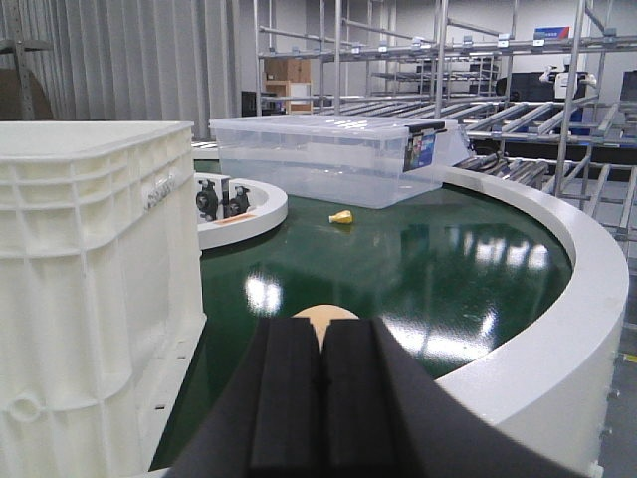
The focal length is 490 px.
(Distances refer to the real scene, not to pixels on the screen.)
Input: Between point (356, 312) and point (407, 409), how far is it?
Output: Looks like 51.2 cm.
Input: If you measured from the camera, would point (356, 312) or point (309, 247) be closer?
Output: Point (356, 312).
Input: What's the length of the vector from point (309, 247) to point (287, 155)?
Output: My estimate is 36.6 cm.
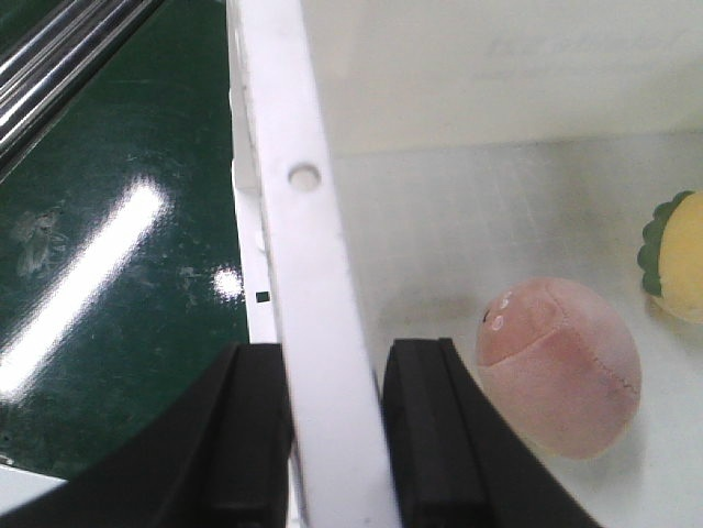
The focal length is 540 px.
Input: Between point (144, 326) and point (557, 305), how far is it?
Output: Looks like 28.3 cm.
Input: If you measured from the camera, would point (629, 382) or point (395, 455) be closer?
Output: Point (395, 455).
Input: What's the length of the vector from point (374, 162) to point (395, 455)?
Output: My estimate is 28.5 cm.
